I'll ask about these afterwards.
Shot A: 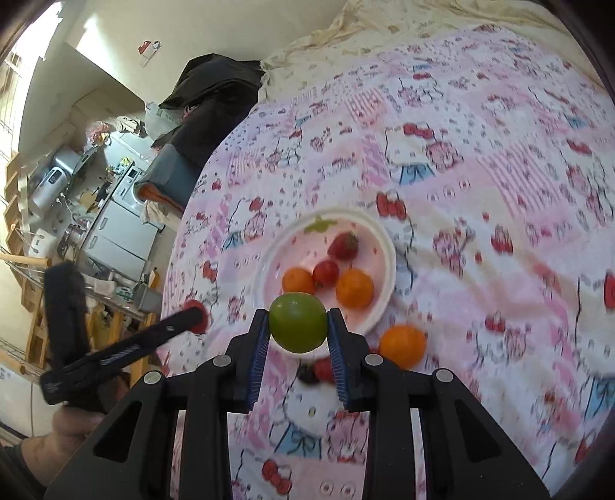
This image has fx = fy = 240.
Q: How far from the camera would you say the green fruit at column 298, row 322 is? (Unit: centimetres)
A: about 11.2 centimeters
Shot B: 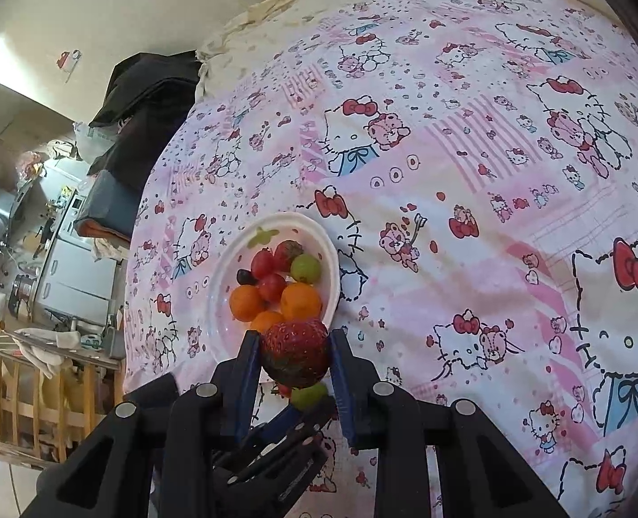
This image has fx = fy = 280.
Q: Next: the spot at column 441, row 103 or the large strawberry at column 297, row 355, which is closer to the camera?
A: the large strawberry at column 297, row 355
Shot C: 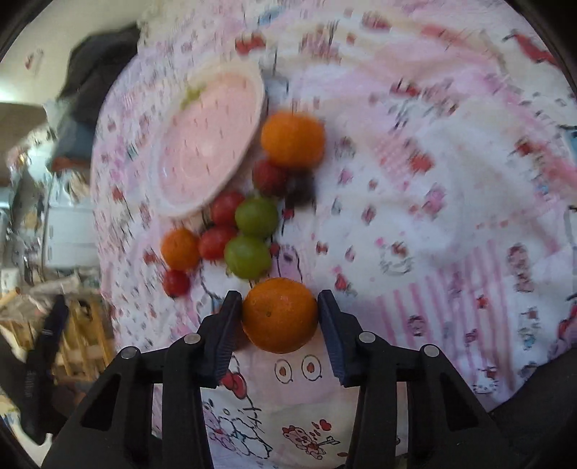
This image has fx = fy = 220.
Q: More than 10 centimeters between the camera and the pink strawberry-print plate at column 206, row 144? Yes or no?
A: yes
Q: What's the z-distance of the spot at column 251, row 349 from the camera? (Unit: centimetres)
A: about 15.5 centimeters
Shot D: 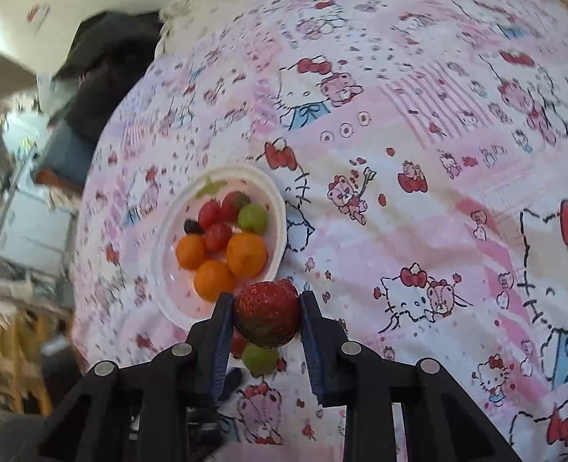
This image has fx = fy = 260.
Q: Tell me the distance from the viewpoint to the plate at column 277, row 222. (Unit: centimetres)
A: about 25.4 centimeters
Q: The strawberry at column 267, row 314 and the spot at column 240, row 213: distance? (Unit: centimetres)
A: about 17.7 centimeters
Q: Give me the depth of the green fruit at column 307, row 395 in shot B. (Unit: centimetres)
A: about 21.2 centimeters
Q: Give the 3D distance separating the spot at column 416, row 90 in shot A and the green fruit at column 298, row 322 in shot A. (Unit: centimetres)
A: about 47.8 centimeters
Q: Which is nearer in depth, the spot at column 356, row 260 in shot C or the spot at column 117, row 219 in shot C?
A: the spot at column 356, row 260 in shot C
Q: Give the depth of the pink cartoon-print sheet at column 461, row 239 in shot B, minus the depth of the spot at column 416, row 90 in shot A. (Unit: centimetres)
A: -13.1 centimeters
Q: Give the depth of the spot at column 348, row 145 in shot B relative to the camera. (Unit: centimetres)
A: about 31.3 centimeters
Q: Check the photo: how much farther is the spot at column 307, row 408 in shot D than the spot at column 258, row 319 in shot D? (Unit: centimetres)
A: about 7.0 centimeters
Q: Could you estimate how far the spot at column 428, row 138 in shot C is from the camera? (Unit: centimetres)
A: about 9.5 centimeters
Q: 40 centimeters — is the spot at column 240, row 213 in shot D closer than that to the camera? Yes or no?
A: yes
